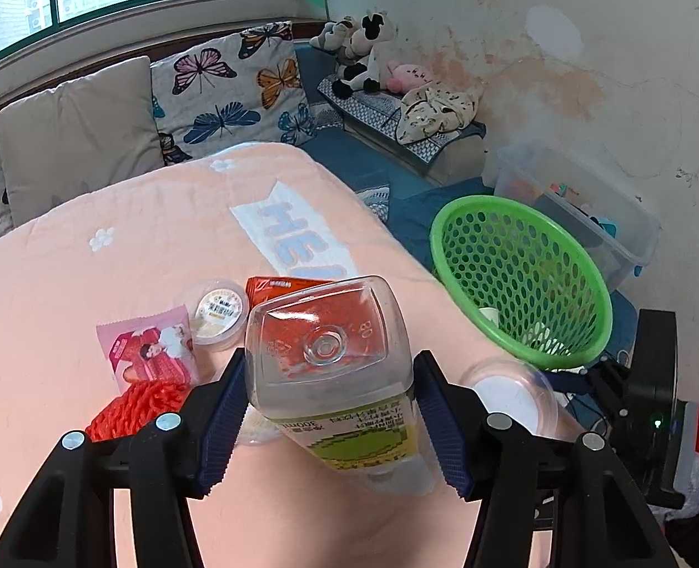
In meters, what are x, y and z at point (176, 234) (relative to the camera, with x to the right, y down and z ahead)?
(-0.208, -0.059, 0.372)

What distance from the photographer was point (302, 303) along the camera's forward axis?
12.4 centimetres

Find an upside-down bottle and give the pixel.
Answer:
(332,365)

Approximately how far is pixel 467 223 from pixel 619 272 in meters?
0.441

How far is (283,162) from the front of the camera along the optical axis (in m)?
0.495

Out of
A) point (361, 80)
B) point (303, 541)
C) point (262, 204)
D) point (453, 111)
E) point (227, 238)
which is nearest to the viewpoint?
point (303, 541)

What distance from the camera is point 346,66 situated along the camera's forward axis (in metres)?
1.189

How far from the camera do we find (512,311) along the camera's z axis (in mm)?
548

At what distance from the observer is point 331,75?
1226 millimetres

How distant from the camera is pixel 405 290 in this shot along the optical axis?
34.1 cm

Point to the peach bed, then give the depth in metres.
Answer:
(138, 248), 0.352 metres

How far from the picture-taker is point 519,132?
0.917m

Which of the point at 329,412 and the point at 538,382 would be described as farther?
the point at 538,382

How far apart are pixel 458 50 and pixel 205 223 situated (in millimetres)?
1073

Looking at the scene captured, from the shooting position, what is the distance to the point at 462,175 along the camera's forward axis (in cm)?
104.1

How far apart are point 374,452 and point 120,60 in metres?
1.637

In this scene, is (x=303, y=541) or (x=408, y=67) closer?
(x=303, y=541)

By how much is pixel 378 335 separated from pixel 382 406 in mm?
24

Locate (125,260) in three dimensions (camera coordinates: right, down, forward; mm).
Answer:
(-261, -26, 339)
